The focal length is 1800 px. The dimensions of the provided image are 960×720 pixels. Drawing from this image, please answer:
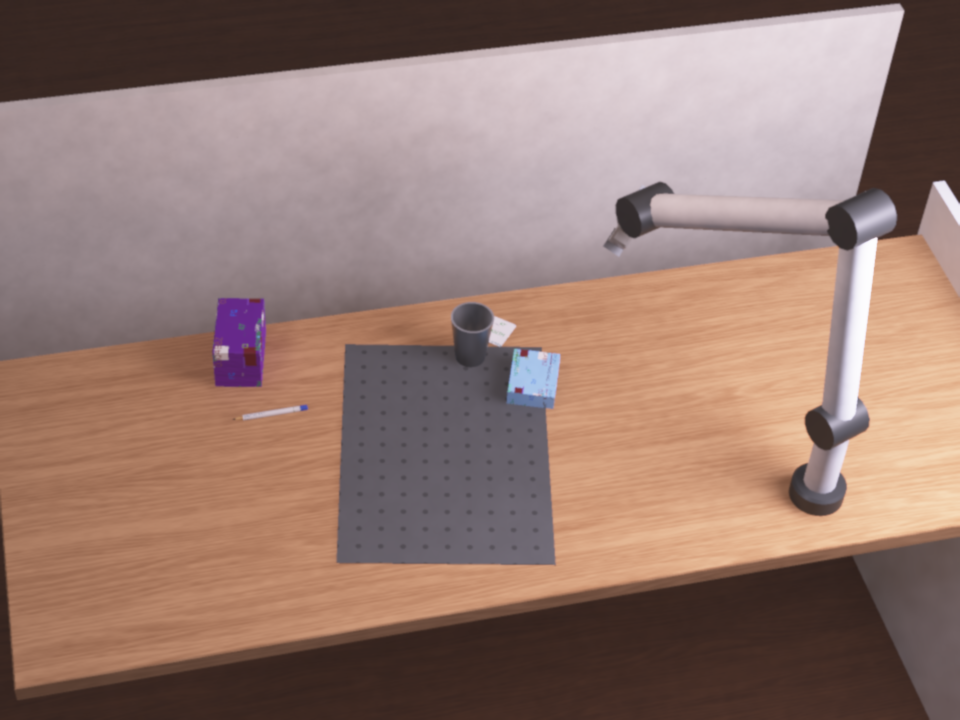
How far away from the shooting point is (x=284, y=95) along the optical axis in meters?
2.810

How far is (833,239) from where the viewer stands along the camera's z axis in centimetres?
227.3

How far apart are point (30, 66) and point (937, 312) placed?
248.3 centimetres

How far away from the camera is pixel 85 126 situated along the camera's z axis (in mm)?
2762

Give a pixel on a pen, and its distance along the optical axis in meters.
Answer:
(272, 412), 2.649 meters

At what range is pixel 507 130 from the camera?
2.971 metres

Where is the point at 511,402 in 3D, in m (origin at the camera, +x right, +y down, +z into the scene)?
(0.047, 0.063, 2.688)

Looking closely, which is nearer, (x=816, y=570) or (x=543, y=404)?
(x=543, y=404)

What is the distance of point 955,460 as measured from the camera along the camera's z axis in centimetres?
265.6

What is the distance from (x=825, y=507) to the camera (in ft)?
8.374

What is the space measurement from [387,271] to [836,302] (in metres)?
1.022

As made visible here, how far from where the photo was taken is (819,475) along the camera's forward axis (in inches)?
99.62

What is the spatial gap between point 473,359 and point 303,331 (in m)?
0.271

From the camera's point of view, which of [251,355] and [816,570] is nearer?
[251,355]

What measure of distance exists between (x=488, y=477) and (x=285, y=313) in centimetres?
71.1

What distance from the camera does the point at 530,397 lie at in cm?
267.5

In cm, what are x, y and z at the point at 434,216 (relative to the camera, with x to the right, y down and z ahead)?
(-7.8, -24.5, 307.2)

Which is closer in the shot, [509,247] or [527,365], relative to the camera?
[527,365]

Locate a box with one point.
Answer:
[533,378]
